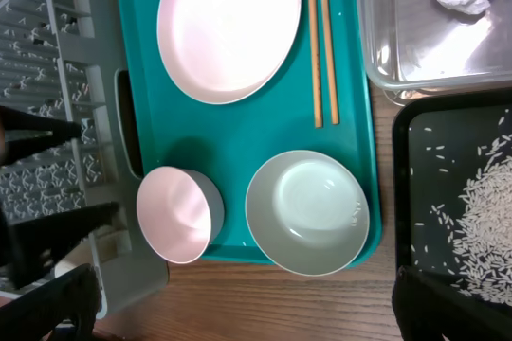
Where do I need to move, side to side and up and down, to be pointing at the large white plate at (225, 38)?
2.5 centimeters to the left and 6.2 centimeters up
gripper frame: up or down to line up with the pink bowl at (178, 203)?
down
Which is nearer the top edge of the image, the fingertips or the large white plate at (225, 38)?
the large white plate at (225, 38)
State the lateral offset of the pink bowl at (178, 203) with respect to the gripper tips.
9.3 centimeters to the left
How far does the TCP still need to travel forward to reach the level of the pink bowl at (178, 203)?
29.3 centimeters
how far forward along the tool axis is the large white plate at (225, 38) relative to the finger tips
31.5 centimeters
